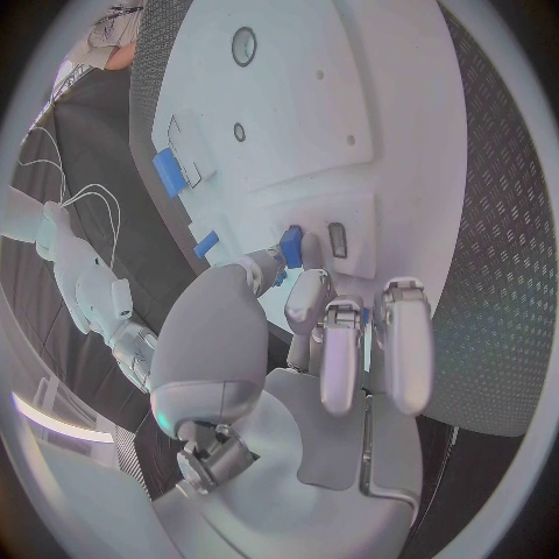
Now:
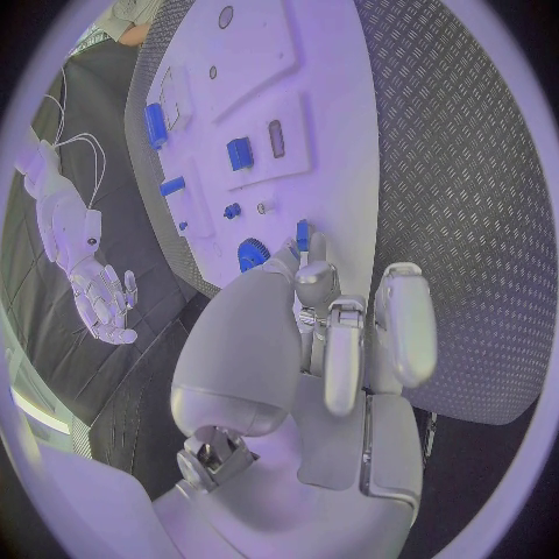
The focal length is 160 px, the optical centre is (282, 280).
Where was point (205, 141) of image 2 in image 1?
[239, 205]
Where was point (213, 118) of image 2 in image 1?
[249, 190]
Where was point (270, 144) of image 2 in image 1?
[329, 242]
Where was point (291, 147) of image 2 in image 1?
[356, 254]
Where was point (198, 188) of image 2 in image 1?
[236, 245]
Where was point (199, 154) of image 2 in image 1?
[233, 215]
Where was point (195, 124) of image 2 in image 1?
[222, 183]
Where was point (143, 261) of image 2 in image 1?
[173, 276]
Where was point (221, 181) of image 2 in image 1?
[265, 247]
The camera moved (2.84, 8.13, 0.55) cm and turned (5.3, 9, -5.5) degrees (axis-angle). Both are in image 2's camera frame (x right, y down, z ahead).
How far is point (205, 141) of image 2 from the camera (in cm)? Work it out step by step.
Match in image 1: (239, 205)
Lens distortion: too large to triangulate
Depth ≈ 15.4 cm
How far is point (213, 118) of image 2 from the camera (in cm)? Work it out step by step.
Match in image 1: (249, 190)
Lens distortion: too large to triangulate
Depth ≈ 12.5 cm
